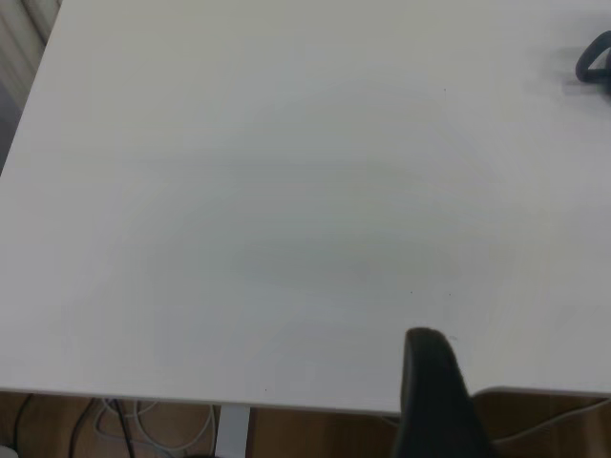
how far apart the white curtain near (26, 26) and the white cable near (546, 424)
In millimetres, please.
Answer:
~1105 millimeters.
